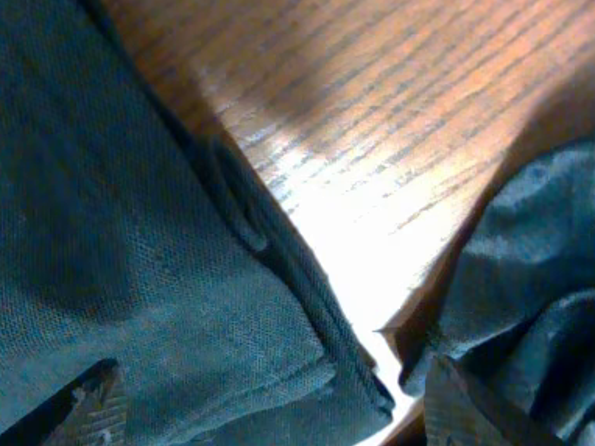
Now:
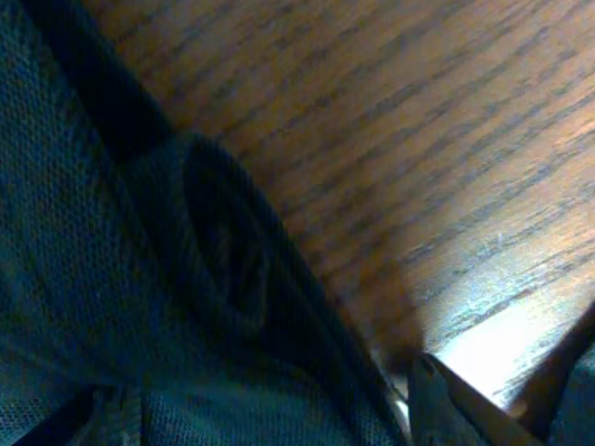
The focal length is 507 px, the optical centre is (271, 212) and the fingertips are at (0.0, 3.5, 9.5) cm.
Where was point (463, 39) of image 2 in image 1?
[384, 39]
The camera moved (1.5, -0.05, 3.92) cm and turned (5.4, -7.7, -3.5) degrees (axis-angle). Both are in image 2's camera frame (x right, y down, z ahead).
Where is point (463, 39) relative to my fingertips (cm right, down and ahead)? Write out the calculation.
Match in image 1: (384, 39)
Lens distortion: small
Corrected for the turn = (384, 39) rotated by (-5.4, 7.7, 3.5) degrees = (463, 94)
Parallax in y = 94 - 39 = 55 px
Pixels from centre = 94 - 212 = -118 px
Depth = (focal length * move down - pixels from centre * move ahead) / parallax = (507 * (-0.05) - (-118) * 3.92) / 55 = (-25.35 - (-462.56)) / 55 = 437.21 / 55 = 7.9 cm
Right of the camera = (x - centre x) * depth / focal length = (463 - 271) * 7.9 / 507 = 3.0 cm
Down from the camera = (y - centre y) * depth / focal length = (39 - 212) * 7.9 / 507 = -2.7 cm
Offset = (right, down, depth) - fingertips = (3.0, -2.7, 7.9) - (0.0, 3.5, 9.5) = (3.0, -6.2, -1.6) cm
Between the fingers? no
